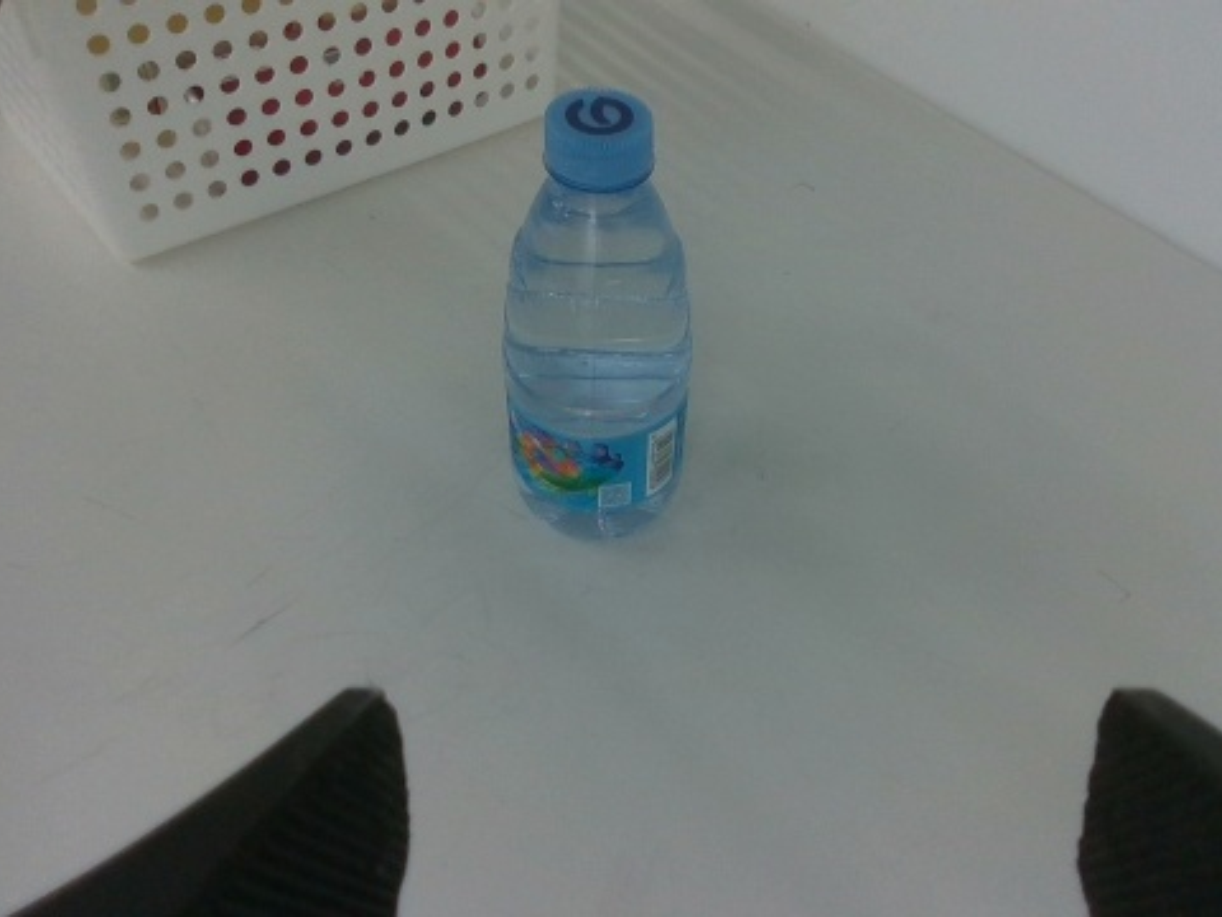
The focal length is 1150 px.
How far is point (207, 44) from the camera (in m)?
0.47
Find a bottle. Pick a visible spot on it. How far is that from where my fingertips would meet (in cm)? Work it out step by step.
Where the fingertips would meet: at (755, 766), depth: about 11.9 cm
Bottle: at (599, 322), depth: about 35.2 cm
Ahead = object depth - fingertip depth = 35.2 - 11.9 = 23.3 cm
Right of the fingertips: about -3.5 cm
Down from the fingertips: about -7.3 cm
Straight-line distance = sqrt(ahead^2 + right^2 + down^2) = sqrt(23.3^2 + (-3.5)^2 + (-7.3)^2) = 24.7 cm
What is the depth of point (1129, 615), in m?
0.44
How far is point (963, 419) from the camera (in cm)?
50.4
